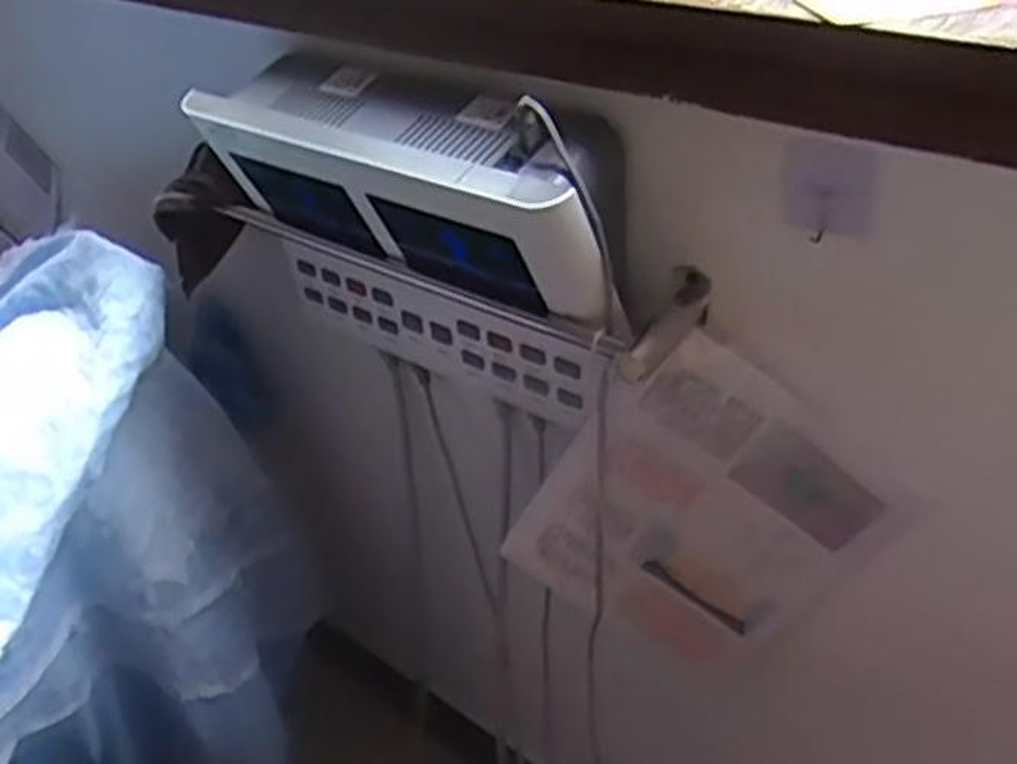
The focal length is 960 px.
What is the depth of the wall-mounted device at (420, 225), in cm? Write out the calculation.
Endpoints: (179, 103), (618, 292)
Physical span ≈ 35.3 cm
Span in the image = √((618 - 179)² + (292 - 103)²) = 478 px
Depth = focal length · physical span / span in the image = 960 · 35.3 / 478 = 70.9 cm
